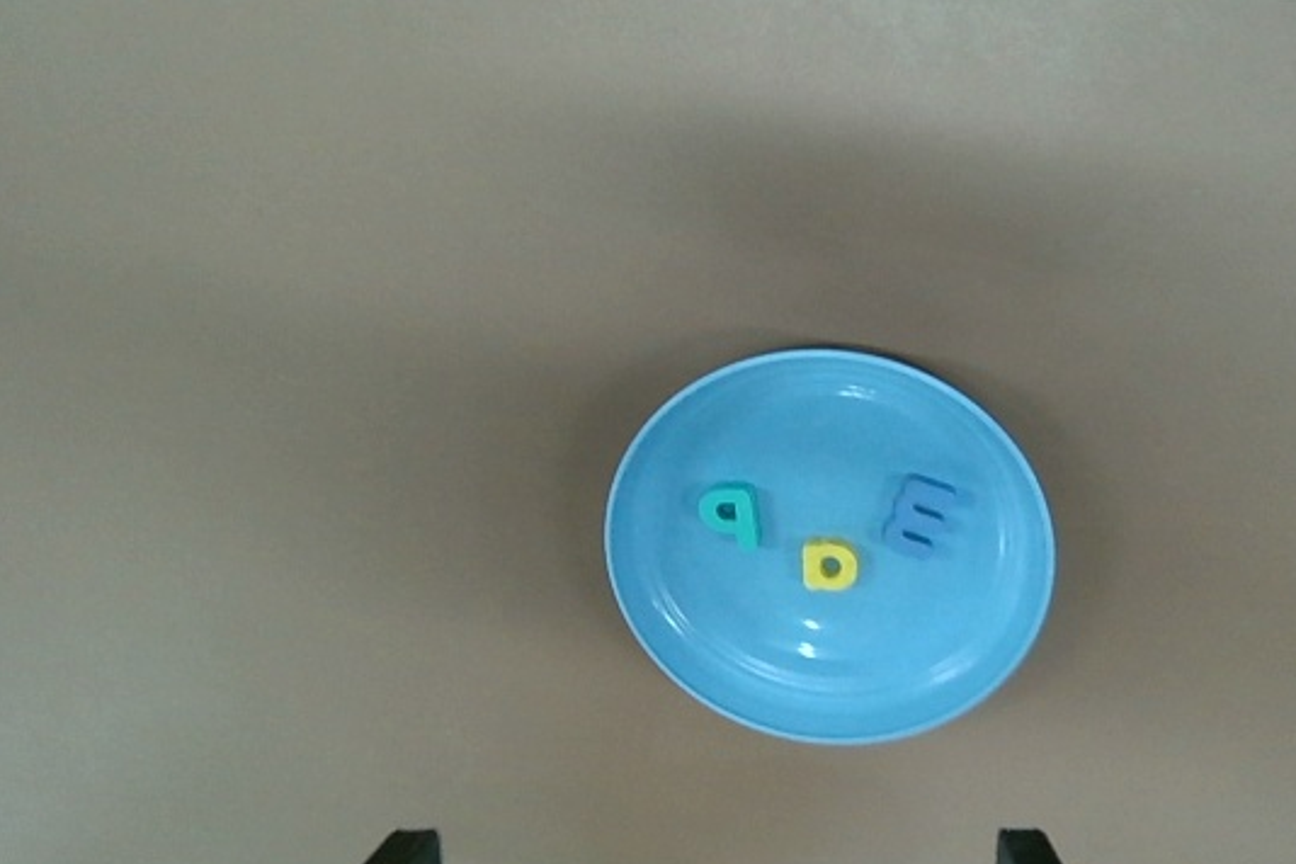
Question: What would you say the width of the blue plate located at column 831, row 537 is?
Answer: About 19.4 centimeters.

